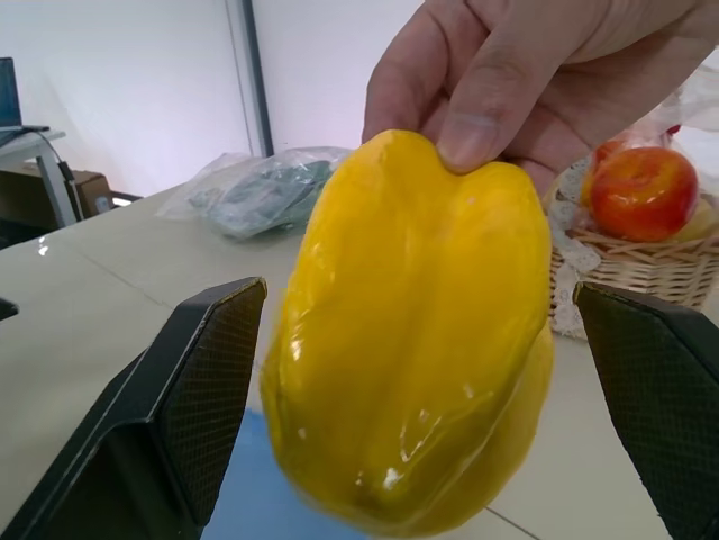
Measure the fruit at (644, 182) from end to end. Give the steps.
Actual span: about 7.2 cm
Edge pixels: (644, 147), (644, 241)
Apparent span = 241 - 147 = 94 px
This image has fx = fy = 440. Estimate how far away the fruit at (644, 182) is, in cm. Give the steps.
Distance = focal length * actual span / apparent span = 440 * 7.2 / 94 = 33.7 cm
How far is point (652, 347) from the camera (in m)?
0.07
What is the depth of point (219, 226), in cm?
58.1
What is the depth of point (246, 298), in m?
0.09
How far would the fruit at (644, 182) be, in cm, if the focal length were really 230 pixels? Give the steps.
Distance = focal length * actual span / apparent span = 230 * 7.2 / 94 = 17.6 cm
